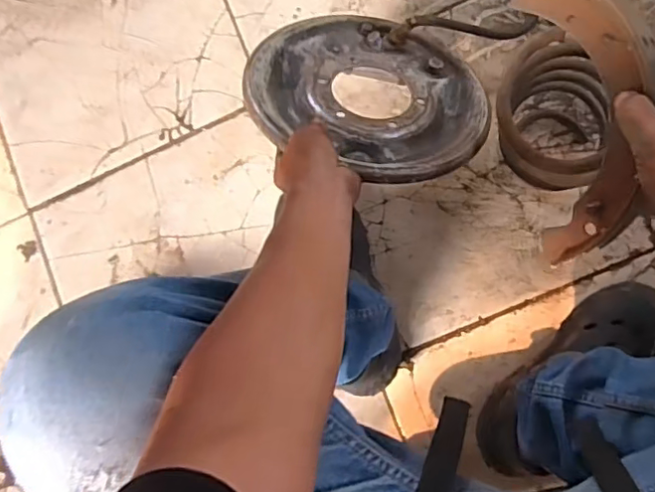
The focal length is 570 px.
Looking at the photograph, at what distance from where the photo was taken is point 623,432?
0.509 metres

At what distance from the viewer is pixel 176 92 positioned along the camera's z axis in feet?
2.822

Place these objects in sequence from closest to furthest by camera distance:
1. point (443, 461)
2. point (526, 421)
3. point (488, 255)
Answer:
point (443, 461), point (526, 421), point (488, 255)

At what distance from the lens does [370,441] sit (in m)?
0.430

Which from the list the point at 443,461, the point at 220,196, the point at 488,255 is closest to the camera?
the point at 443,461

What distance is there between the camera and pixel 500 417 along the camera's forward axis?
2.190 feet

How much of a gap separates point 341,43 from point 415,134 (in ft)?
0.534

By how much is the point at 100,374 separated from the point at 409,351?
0.479 m

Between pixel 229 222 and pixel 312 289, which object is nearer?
pixel 312 289

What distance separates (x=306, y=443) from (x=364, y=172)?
0.279 meters

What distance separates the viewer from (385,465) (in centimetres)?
42.3

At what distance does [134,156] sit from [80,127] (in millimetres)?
100

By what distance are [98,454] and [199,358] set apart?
0.239ft

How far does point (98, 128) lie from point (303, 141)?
508 mm

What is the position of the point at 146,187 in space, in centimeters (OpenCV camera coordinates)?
(-25.9, -9.1, 88.4)

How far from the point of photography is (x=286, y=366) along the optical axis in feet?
1.143

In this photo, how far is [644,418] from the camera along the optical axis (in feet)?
1.630

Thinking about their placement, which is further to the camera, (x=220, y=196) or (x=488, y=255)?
(x=220, y=196)

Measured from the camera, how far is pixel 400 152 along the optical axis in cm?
58.9

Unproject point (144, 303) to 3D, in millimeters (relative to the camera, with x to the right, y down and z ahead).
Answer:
(-116, 35, 405)

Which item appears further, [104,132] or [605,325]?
[104,132]

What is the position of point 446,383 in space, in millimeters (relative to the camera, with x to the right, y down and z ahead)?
(161, 178, 753)

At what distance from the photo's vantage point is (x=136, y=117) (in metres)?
0.880
